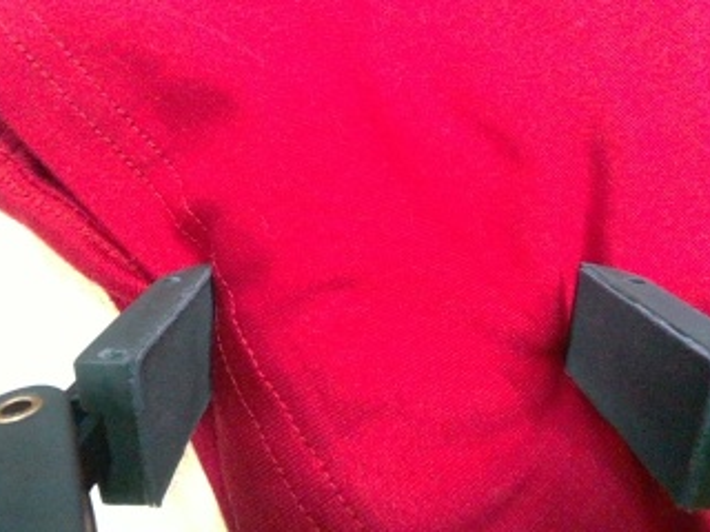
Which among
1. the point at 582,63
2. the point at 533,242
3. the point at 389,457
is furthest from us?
the point at 582,63

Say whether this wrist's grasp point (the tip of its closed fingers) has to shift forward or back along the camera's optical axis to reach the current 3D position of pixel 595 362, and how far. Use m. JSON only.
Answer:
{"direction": "back", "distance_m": 0.022}

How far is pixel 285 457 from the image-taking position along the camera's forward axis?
0.091m

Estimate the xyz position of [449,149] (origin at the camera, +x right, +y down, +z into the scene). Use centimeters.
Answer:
(2.4, -3.0, 12.4)

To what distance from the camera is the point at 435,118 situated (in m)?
0.128

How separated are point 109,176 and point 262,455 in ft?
0.235

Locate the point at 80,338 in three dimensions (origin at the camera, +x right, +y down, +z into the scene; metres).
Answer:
(-0.062, 0.016, 0.108)

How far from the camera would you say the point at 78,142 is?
0.112 m

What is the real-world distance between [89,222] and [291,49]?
0.230ft

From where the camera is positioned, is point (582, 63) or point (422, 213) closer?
point (422, 213)

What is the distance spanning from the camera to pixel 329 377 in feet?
0.303

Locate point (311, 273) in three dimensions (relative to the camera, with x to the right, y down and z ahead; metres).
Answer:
(-0.009, 0.002, 0.100)

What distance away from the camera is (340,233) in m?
0.105

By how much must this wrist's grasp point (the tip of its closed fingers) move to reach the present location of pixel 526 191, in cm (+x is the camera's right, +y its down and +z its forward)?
(3.4, -2.5, 0.6)

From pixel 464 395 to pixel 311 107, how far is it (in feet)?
0.261

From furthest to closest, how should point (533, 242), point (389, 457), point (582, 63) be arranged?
point (582, 63), point (533, 242), point (389, 457)

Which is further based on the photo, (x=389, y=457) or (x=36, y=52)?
(x=36, y=52)

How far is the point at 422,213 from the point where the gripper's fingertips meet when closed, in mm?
21

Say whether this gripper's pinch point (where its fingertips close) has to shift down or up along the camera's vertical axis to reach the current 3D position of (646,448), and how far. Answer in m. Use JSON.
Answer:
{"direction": "down", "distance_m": 0.023}

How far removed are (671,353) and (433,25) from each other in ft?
0.365

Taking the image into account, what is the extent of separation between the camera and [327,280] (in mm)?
101

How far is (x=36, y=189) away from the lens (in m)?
0.112

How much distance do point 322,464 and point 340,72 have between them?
101 millimetres

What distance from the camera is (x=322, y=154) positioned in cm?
11.7

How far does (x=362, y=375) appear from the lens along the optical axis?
93 millimetres

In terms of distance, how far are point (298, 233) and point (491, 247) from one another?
0.147ft
